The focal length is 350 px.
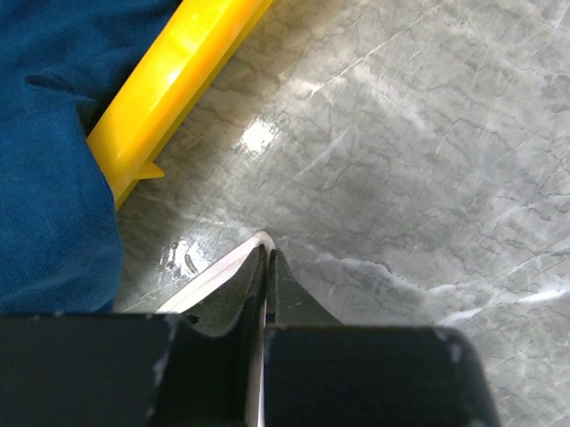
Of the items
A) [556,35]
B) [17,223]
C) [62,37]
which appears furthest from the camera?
[556,35]

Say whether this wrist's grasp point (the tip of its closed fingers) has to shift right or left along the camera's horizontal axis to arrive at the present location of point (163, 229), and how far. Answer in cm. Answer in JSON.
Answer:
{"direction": "left", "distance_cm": 4.7}

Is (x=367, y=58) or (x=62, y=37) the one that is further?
(x=367, y=58)

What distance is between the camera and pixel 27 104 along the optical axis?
0.082 meters

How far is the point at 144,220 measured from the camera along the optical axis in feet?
0.503

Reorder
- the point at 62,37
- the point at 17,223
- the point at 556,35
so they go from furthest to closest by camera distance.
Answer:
the point at 556,35 → the point at 62,37 → the point at 17,223

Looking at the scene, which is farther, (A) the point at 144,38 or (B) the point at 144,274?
(B) the point at 144,274

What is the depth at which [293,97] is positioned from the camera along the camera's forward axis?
14.3 centimetres

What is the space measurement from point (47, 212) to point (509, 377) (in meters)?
0.194

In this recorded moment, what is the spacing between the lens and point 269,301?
0.093m

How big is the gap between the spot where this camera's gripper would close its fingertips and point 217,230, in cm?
2.6

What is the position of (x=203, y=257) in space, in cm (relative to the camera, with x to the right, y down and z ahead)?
(-3.6, 1.9, 15.5)

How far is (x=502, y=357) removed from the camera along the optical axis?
15.8cm

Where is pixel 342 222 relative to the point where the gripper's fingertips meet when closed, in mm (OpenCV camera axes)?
(31, -15, 1)

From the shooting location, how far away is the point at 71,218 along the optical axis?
0.084m

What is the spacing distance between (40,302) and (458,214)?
0.153 meters

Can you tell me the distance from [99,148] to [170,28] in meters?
0.034

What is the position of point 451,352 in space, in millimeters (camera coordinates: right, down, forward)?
(16, 13, 32)

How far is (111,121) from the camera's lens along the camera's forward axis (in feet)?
0.282

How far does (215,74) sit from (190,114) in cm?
2.0

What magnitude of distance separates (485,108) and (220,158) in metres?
0.112

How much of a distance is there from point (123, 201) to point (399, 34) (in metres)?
0.135

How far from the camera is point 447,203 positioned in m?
0.148

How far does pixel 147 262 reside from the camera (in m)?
0.156

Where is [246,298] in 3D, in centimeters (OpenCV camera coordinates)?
(-1.0, 2.1, 9.1)

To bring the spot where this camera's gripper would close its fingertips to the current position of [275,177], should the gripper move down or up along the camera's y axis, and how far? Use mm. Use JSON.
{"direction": "up", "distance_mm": 34}
